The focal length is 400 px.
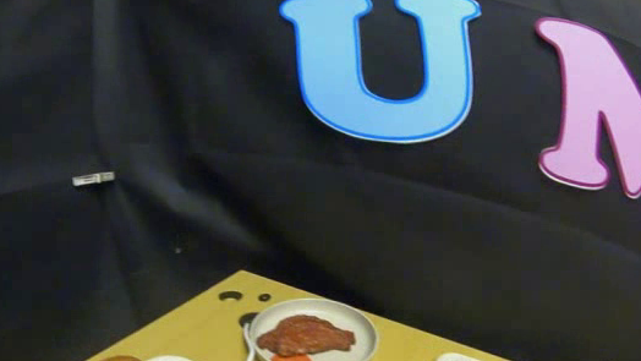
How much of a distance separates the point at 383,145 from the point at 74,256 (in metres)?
0.753

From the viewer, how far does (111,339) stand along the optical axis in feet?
2.923

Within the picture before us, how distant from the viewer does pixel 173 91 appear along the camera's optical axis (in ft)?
2.880

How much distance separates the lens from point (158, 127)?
2.965ft

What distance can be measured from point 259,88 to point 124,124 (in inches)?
14.57

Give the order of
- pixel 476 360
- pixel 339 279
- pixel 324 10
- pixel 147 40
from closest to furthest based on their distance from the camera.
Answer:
pixel 476 360 → pixel 324 10 → pixel 339 279 → pixel 147 40

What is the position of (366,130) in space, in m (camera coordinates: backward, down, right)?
(-0.699, -0.103, 0.082)

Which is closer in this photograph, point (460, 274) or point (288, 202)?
point (460, 274)

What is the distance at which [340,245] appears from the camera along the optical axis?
0.762 metres

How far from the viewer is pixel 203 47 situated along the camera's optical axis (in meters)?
0.818

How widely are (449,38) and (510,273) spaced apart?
1.457 ft

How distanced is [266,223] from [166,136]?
0.341 meters

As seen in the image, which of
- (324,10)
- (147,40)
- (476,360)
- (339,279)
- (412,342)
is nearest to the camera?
(476,360)

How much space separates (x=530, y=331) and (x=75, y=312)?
102.0 centimetres

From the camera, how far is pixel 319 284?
2.607ft

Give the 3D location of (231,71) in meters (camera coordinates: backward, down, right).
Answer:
(-0.802, -0.268, -0.165)

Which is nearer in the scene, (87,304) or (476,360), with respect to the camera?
(476,360)

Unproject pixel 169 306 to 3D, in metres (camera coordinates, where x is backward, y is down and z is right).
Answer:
(-0.939, 0.369, -0.391)

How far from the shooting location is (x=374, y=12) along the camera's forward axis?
0.648m

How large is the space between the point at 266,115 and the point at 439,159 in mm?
341

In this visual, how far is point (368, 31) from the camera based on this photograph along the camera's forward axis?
66.0 cm

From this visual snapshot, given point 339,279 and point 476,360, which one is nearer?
point 476,360

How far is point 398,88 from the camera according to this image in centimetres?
66.1
